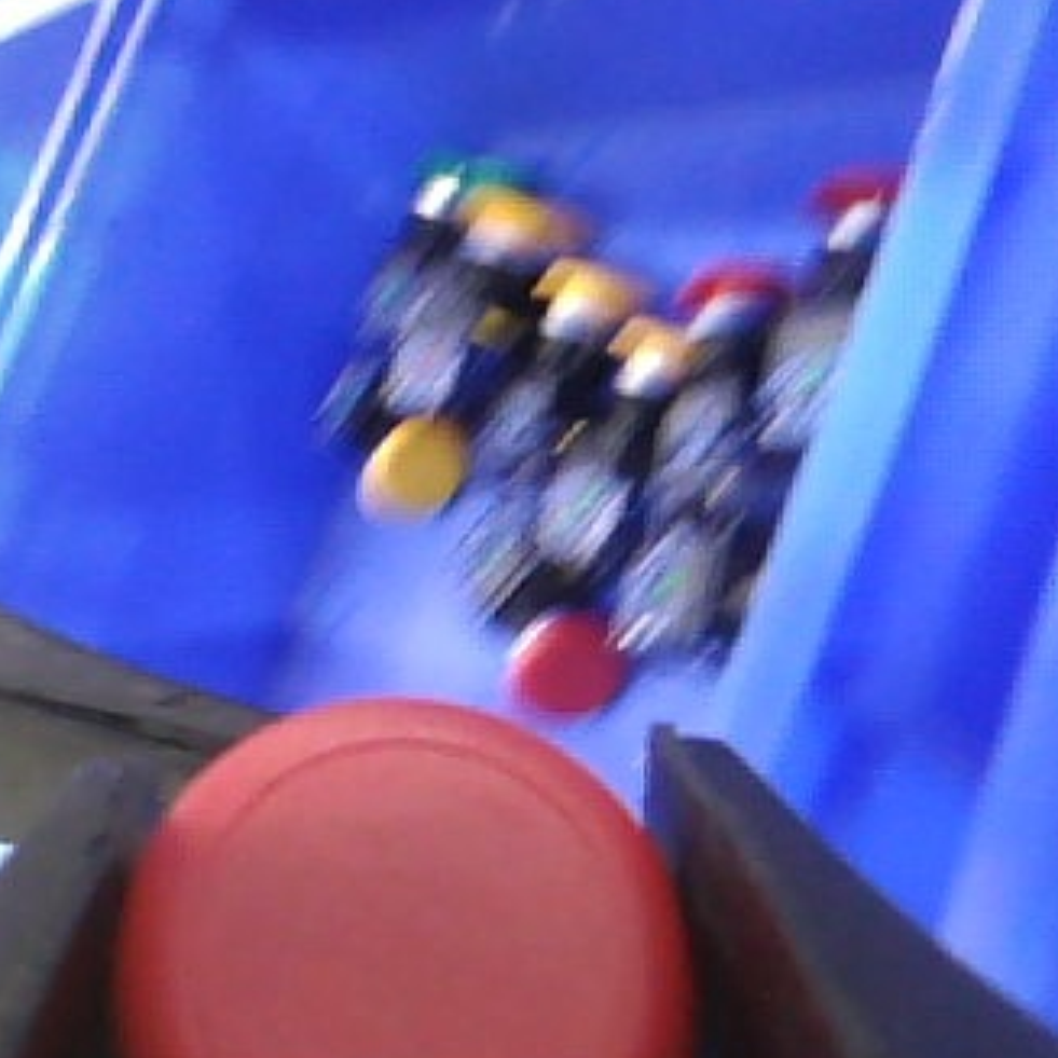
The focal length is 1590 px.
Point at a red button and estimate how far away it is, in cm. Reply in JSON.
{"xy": [406, 959], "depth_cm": 9.9}
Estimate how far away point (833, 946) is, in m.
0.084
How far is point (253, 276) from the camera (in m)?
0.650
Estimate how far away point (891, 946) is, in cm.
8.4
